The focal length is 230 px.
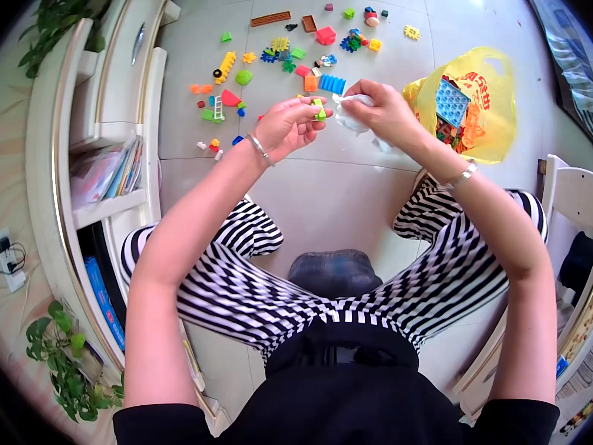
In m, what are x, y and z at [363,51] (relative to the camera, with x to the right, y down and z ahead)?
(0.200, -0.516, 0.520)

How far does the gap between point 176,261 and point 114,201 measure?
45.0cm

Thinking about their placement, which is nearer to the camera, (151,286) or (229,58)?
(151,286)

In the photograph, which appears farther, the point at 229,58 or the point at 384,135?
the point at 229,58

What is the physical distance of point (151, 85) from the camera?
516 millimetres

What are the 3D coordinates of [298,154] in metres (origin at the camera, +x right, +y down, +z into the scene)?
(0.007, -0.197, 0.640)

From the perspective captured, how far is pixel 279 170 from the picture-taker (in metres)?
0.654

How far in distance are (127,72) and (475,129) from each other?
0.990 meters

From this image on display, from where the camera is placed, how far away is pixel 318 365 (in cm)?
29.1

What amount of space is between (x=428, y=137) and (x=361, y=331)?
296 mm

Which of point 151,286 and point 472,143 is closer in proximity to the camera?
point 151,286

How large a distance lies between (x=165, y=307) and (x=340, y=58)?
715 mm

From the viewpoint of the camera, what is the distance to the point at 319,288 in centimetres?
51.2

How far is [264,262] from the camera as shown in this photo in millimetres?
727

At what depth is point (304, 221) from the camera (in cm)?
68.5

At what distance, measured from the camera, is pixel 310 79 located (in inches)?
21.87

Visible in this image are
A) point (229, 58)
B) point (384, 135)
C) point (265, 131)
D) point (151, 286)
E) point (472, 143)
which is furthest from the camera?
point (229, 58)

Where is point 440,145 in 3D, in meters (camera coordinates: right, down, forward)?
(0.166, -0.090, 0.215)

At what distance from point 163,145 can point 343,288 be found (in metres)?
0.746

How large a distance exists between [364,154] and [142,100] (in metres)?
0.716

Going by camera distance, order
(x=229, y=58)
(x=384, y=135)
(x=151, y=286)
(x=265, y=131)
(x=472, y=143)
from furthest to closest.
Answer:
(x=229, y=58), (x=472, y=143), (x=265, y=131), (x=384, y=135), (x=151, y=286)

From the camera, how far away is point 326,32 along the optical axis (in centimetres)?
47.6

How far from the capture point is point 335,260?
628mm
